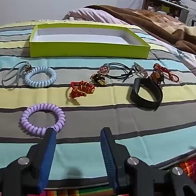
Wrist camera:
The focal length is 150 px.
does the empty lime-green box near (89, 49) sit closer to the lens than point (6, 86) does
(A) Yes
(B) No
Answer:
B
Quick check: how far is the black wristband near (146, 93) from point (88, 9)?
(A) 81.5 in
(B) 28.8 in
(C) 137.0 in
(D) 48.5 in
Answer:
B
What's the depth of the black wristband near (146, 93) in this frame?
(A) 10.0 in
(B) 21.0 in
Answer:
A
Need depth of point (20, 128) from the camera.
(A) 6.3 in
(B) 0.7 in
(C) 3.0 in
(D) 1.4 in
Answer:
A
